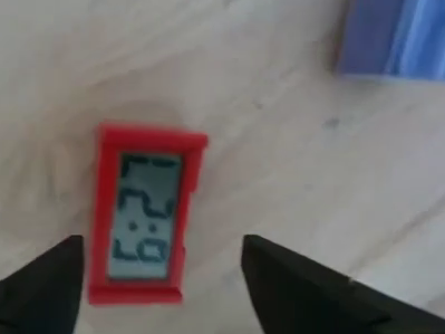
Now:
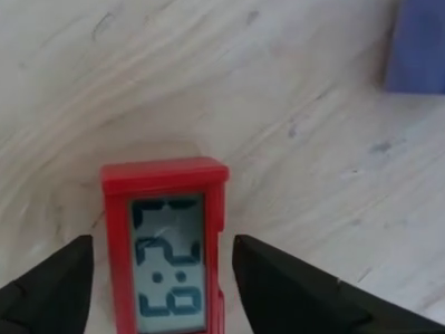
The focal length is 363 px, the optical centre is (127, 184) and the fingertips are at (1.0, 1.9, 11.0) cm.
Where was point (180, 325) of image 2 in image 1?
[145, 272]
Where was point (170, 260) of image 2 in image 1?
[146, 212]
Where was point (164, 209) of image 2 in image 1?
[148, 165]
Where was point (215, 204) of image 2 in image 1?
[192, 168]
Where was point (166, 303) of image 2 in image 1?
[136, 250]
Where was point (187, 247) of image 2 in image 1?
[163, 203]
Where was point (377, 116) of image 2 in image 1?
[331, 95]
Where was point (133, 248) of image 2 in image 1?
[116, 196]
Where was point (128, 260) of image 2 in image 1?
[111, 206]
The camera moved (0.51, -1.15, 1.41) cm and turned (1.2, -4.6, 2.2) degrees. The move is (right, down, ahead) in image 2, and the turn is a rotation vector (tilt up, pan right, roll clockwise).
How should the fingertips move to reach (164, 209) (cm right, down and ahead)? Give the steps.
In image 1: (148, 165)
Lens distortion: small
With the camera's turn undone = (148, 165) rotated by (-1.2, 4.6, -2.2) degrees = (177, 171)
Disparity in y = 171 - 209 = -38 px
Pixels from centre = 171 - 184 = -13 px
Depth = (focal length × move down - pixels from centre × move ahead) / disparity = (363 × (-1.15) - (-13) × 1.41) / (-38) = (-417.45 - (-18.33)) / (-38) = -399.12 / (-38) = 10.5 cm
Right of the camera = (x - centre x) × depth / focal length = (164 - 127) × 10.5 / 363 = 1.1 cm
Down from the camera = (y - centre y) × depth / focal length = (209 - 184) × 10.5 / 363 = 0.7 cm
From the fingertips = (right, down, depth) - fingertips = (1.1, 0.7, 10.5) - (1.0, 1.9, 11.0) = (0.1, -1.2, -0.5) cm
Would closing now pinch that exact spot? maybe
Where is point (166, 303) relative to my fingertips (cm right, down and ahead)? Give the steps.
In image 1: (136, 250)
Lens distortion: small
With the camera's turn undone = (136, 250) rotated by (-1.2, 4.6, -2.2) degrees = (168, 257)
Disparity in y = 257 - 303 = -46 px
Pixels from centre = 257 - 184 = 73 px
Depth = (focal length × move down - pixels from centre × move ahead) / disparity = (363 × (-1.15) - 73 × 1.41) / (-46) = (-417.45 - 102.93) / (-46) = -520.38 / (-46) = 11.3 cm
Right of the camera = (x - centre x) × depth / focal length = (166 - 127) × 11.3 / 363 = 1.2 cm
Down from the camera = (y - centre y) × depth / focal length = (303 - 184) × 11.3 / 363 = 3.7 cm
From the fingertips = (right, down, depth) - fingertips = (1.2, 3.7, 11.3) - (1.0, 1.9, 11.0) = (0.2, 1.8, 0.3) cm
Would closing now pinch that exact spot? no
